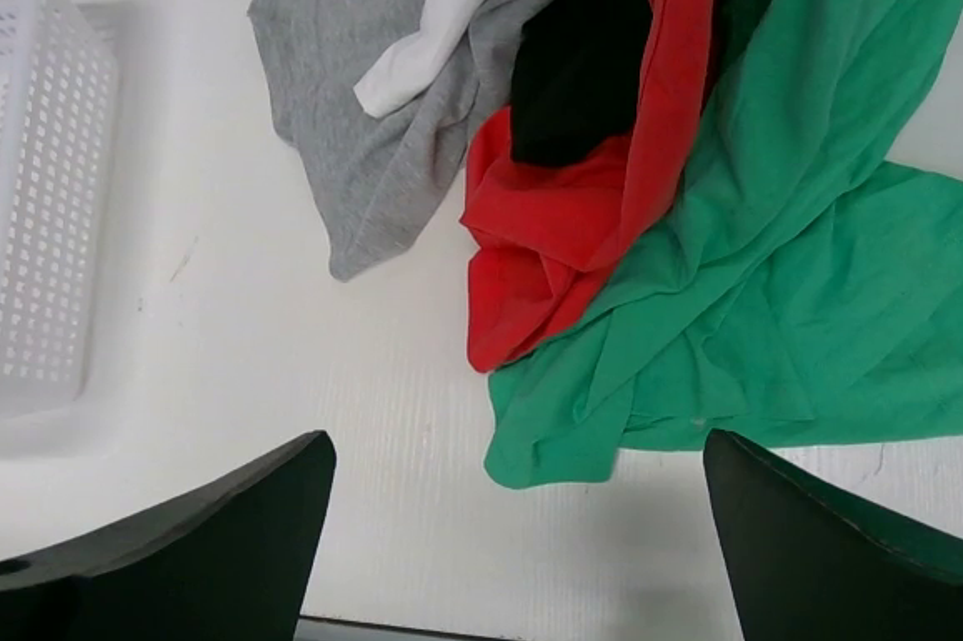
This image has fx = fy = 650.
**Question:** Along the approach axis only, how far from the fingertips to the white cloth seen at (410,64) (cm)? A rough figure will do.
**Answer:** 32

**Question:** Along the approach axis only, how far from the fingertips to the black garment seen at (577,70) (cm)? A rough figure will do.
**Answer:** 22

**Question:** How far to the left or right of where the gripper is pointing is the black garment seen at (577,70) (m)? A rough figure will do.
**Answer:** right by 0.03

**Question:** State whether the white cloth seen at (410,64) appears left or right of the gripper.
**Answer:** left

